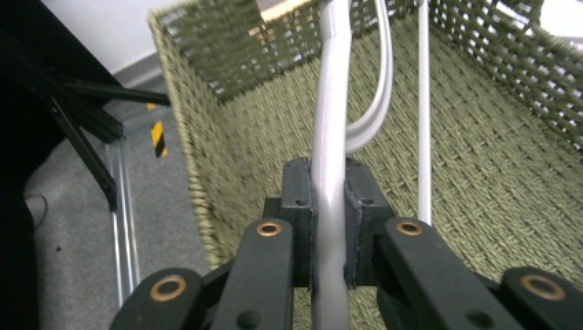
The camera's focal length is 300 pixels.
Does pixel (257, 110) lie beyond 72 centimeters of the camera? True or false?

false

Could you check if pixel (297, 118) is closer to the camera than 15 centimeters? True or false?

false

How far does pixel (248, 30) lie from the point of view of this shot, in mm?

291

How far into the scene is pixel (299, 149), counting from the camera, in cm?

28.9

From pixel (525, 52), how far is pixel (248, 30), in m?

0.236

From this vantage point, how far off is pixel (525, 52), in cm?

22.7

